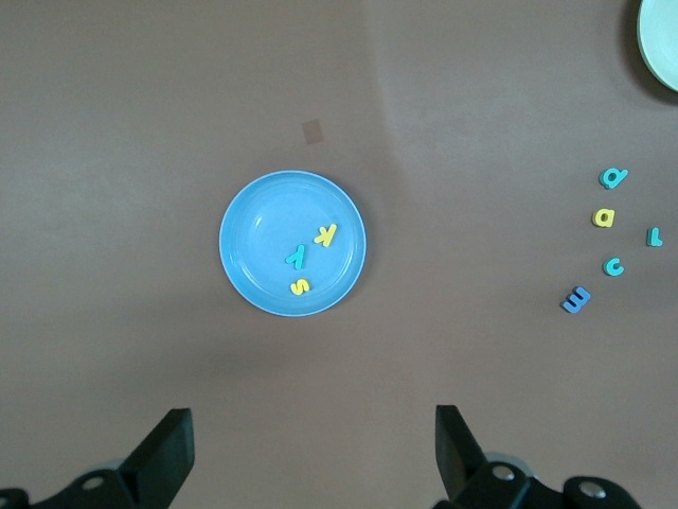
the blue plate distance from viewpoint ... 568 mm
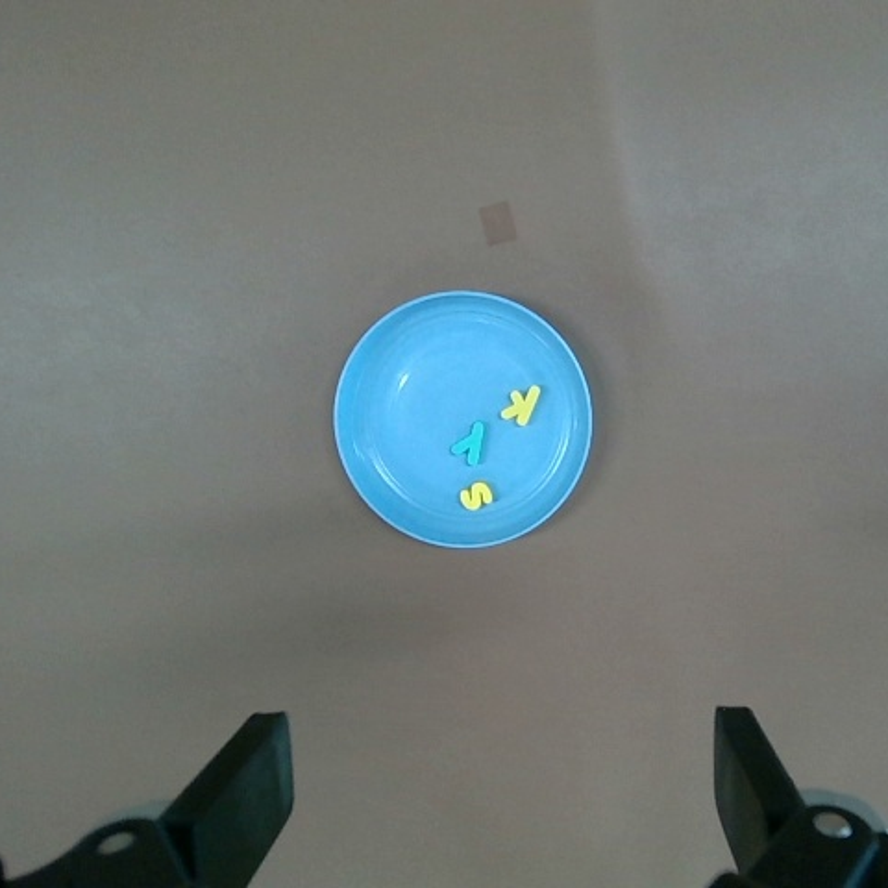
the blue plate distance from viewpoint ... 571 mm
